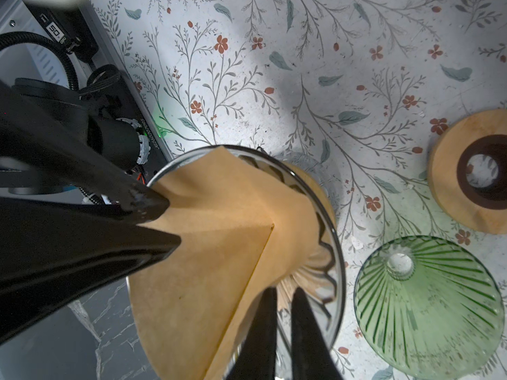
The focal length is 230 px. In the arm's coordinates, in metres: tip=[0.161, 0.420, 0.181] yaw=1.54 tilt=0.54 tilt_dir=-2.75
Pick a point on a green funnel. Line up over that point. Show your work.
Green funnel: pixel (427, 307)
Spot straight below the gripper: (318, 219)
Offset right in the image ~ 0.106 m
Offset up in the image ~ -0.075 m
Image right, in the arm's axes = (cos(yaw), sin(yaw)) = (cos(1.54), sin(1.54)) = (0.031, 1.000)
Image up, in the arm's axes = (-sin(yaw), cos(yaw)) = (-1.000, 0.031)
Move = offset right * image right + offset up * image up = 0.106 * (0.031, 1.000) + (-0.075) * (-1.000, 0.031) = (0.078, 0.104) m
New position = tip + move = (0.161, 0.420) + (0.078, 0.104) = (0.239, 0.524) m
Length of the move = sqrt(0.078**2 + 0.104**2) = 0.130 m
Lined up to begin with (within 0.02 m)? 0.130 >= 0.02, so no
